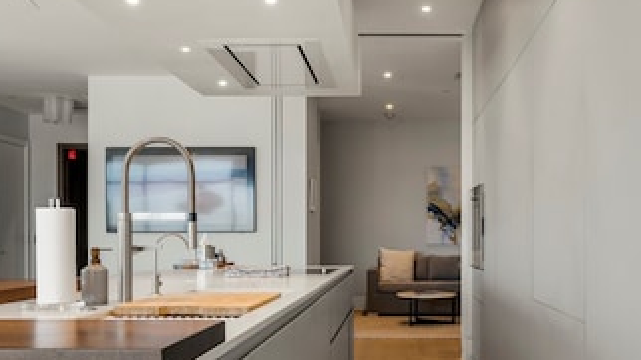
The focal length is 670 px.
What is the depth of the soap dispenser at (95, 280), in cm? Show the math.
Edge pixels: (94, 246), (93, 307)
Real size ~ 16.8 cm
Apparent size = sqrt((94 - 93)**2 + (307 - 246)**2) = 61 px
Depth = focal length * real size / apparent size = 670 * 16.8 / 61 = 184.5 cm
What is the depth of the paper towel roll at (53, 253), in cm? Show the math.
Edge pixels: (54, 200), (56, 306)
Real size ~ 26.5 cm
Apparent size = sqrt((56 - 54)**2 + (306 - 200)**2) = 106 px
Depth = focal length * real size / apparent size = 670 * 26.5 / 106 = 167.5 cm
